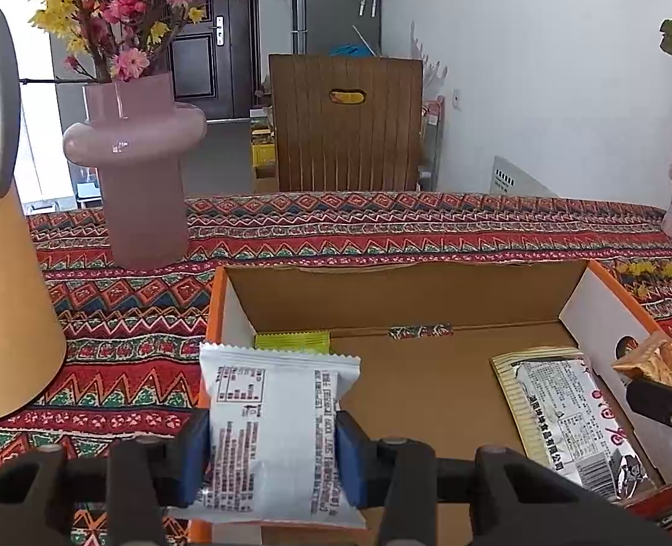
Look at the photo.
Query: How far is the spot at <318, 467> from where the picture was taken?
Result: 118 millimeters
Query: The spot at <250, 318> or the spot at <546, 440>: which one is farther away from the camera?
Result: the spot at <250, 318>
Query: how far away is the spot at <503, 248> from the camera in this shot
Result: 534 millimeters
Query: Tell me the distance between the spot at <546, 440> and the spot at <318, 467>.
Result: 223 millimeters
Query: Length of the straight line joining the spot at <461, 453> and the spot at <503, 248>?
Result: 324 millimeters
